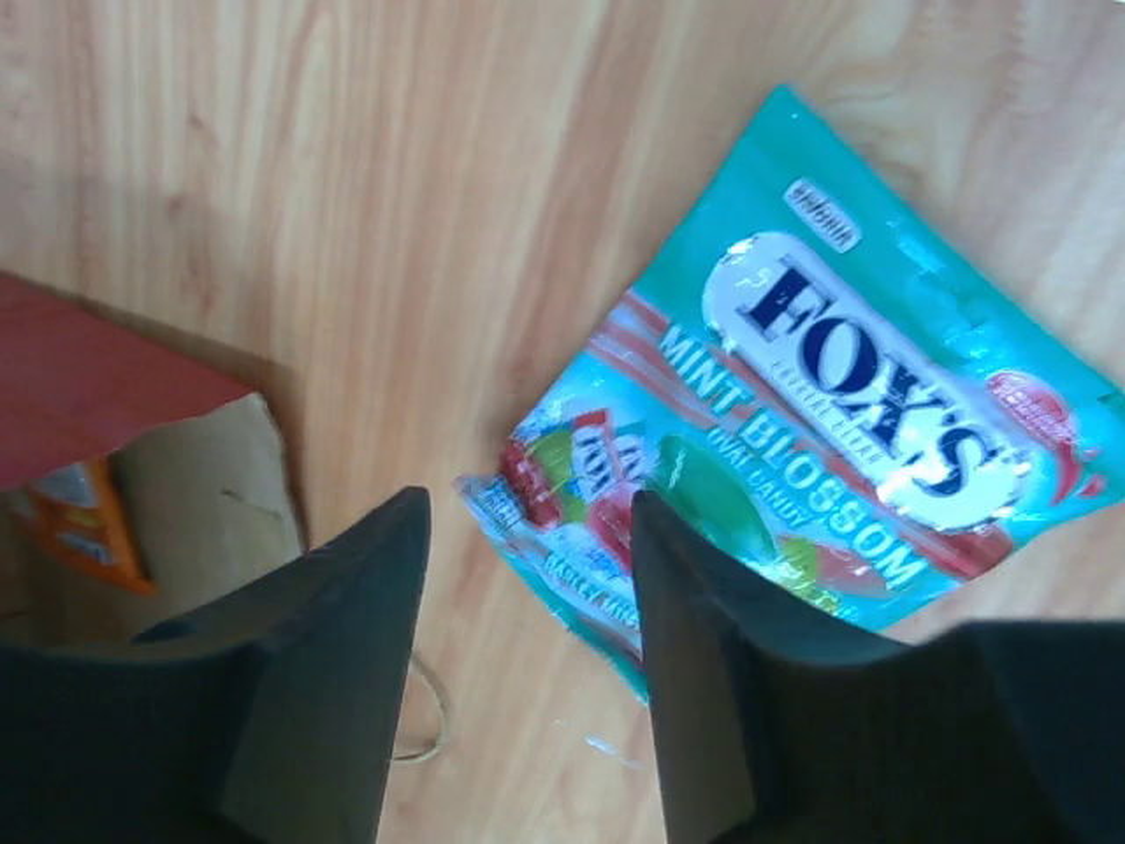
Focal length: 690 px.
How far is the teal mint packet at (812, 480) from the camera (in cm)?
20.4
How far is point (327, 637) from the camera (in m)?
0.082
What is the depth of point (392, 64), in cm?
23.8
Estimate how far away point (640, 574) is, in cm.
12.9
